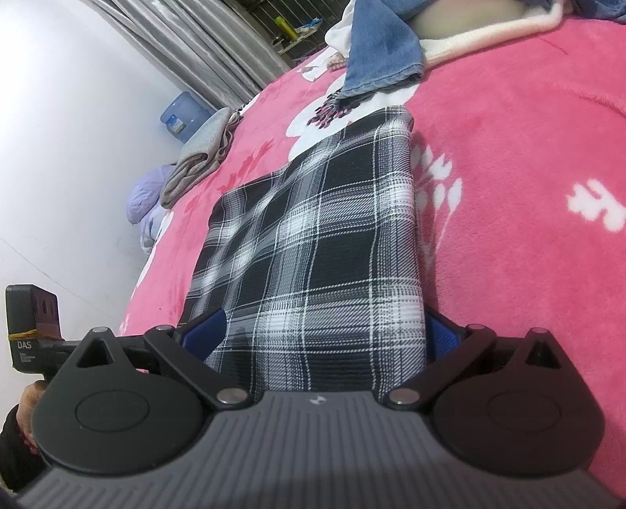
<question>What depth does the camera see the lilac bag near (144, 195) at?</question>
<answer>95.7 centimetres</answer>
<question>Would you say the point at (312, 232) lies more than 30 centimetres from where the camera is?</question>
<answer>no</answer>
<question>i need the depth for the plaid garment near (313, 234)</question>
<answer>15.2 centimetres</answer>
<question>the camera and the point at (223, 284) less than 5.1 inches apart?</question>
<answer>no</answer>
